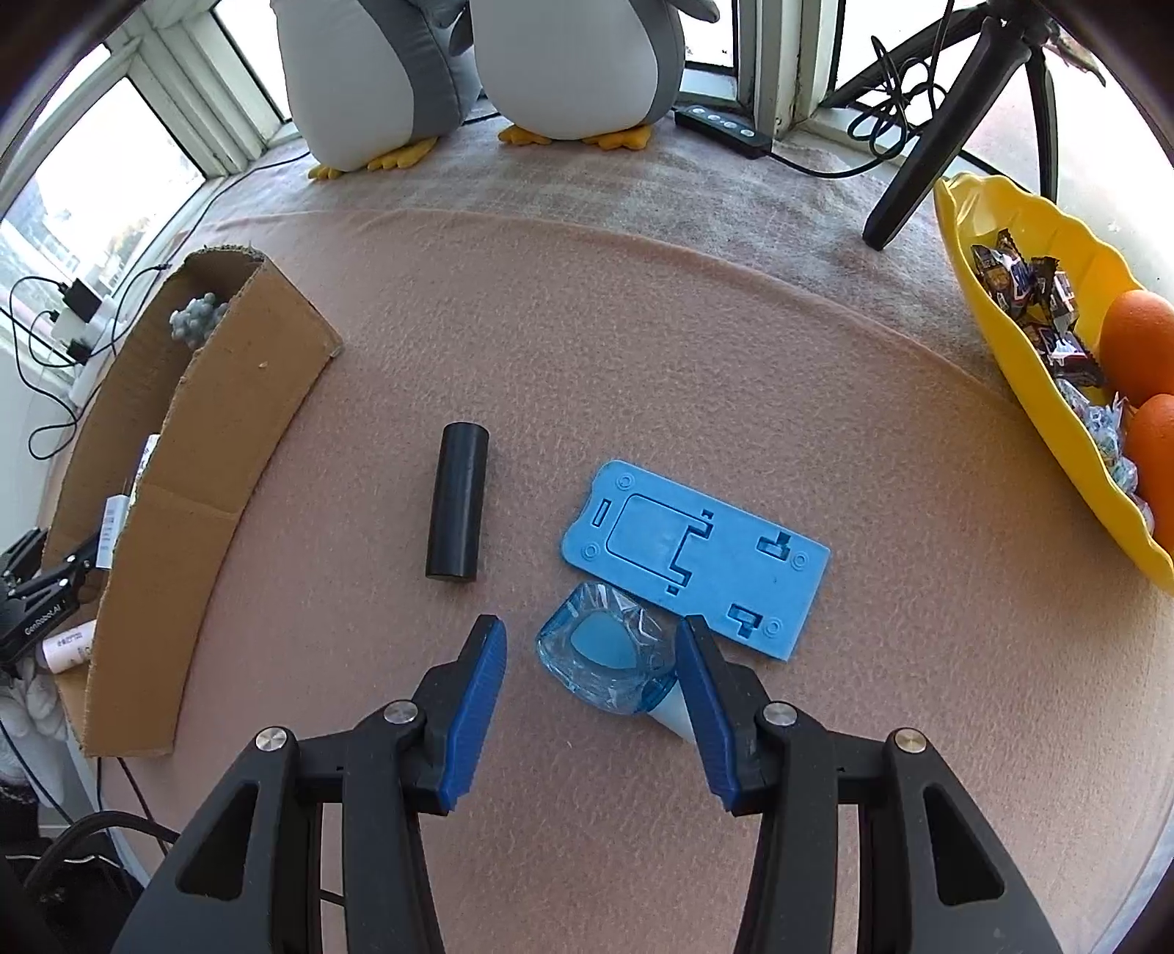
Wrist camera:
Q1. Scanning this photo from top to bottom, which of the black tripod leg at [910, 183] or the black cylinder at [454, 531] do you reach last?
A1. the black cylinder

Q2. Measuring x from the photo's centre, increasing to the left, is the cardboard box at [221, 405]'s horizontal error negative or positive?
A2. positive

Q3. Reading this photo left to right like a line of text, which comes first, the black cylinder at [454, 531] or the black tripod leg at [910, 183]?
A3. the black cylinder

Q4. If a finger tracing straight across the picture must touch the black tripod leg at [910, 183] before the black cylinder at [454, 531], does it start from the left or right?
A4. right

